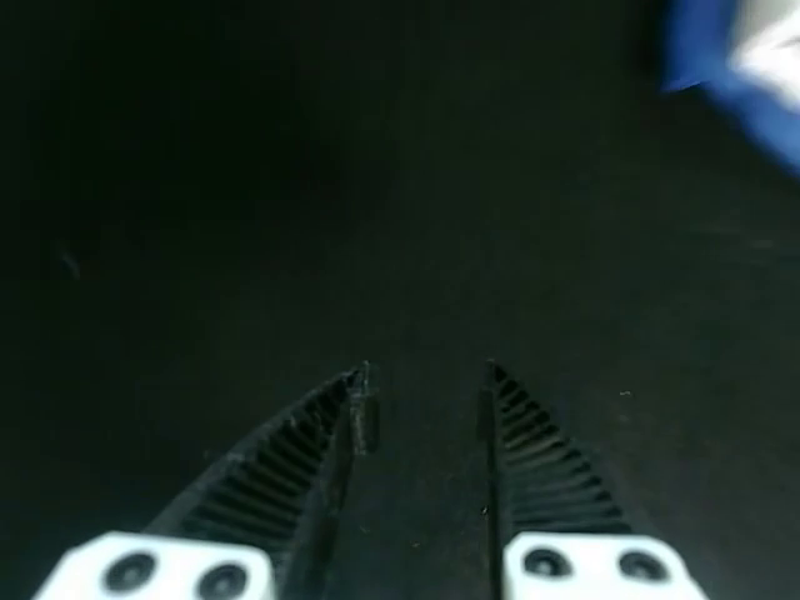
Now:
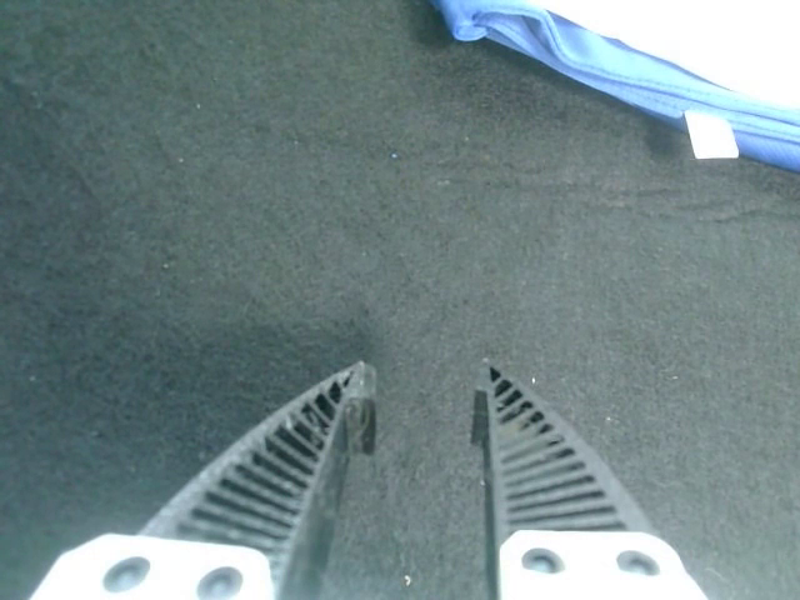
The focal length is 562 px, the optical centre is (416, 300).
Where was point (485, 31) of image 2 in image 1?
[699, 83]
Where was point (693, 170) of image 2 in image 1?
out of view
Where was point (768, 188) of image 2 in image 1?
out of view
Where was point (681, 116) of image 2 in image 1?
out of view
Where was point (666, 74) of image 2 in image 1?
out of view
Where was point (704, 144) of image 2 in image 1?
out of view
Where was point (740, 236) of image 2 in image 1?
out of view
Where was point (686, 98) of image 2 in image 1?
out of view
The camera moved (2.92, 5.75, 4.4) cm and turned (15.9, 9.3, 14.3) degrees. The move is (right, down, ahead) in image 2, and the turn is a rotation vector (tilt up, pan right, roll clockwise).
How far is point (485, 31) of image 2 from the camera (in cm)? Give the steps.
In image 1: (699, 83)
Lens distortion: small
Without the rotation = (699, 83) rotated by (-15.9, -9.3, -14.3) degrees = (542, 211)
Disparity in y = 211 - 31 = 180 px
Pixels from centre = 211 - 300 = -89 px
Depth = (focal length · move down - pixels from centre · move ahead) / disparity = (562 · 5.75 - (-89) · 4.4) / 180 = (3231.5 - (-391.6)) / 180 = 3623.1 / 180 = 20.1 cm
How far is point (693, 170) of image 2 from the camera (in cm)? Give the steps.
In image 1: out of view, so can't triangulate
Estimated depth ≈ 21.7 cm
